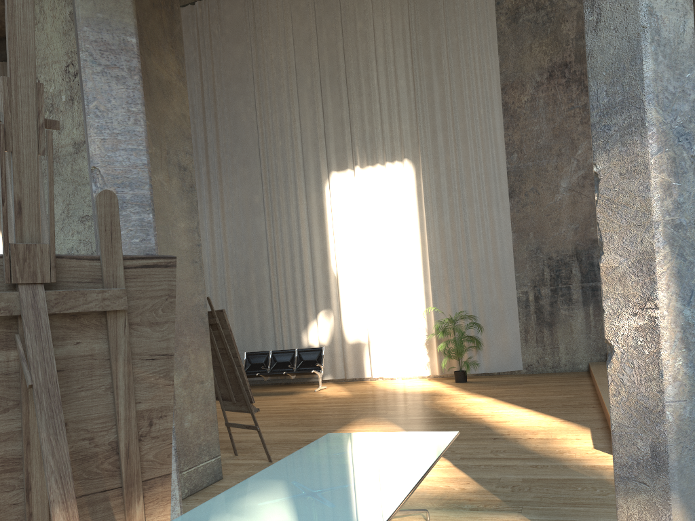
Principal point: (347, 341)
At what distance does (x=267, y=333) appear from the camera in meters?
13.2

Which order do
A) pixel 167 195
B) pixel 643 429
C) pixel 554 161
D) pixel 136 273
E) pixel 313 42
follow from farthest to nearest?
pixel 313 42 > pixel 554 161 > pixel 167 195 > pixel 643 429 > pixel 136 273

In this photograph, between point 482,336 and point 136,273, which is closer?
point 136,273

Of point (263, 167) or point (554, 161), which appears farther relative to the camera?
point (263, 167)

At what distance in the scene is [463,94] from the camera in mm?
11449

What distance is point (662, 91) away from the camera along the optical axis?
247 cm

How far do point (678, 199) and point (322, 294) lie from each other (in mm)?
10405

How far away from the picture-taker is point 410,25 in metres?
11.7

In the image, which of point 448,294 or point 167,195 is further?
point 448,294

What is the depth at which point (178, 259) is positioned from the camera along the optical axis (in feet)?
16.3

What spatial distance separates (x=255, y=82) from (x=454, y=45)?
4286mm

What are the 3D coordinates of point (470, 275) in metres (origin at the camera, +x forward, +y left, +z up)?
(11.62, -2.39, 1.27)

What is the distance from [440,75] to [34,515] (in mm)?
11933

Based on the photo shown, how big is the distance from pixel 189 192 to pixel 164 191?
1.18 feet

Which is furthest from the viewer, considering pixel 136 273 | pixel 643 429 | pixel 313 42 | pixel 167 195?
pixel 313 42

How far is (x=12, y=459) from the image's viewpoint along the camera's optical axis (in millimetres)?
1285

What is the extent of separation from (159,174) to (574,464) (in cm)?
413

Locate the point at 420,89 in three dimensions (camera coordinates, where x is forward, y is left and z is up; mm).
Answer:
(11761, -1439, 4956)

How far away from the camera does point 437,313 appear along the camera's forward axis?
469 inches

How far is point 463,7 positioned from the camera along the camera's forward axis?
11349 millimetres

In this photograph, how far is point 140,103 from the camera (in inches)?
137

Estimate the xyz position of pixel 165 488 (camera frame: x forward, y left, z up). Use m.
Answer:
(1.55, 0.47, -0.38)

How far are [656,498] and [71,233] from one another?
4133 mm
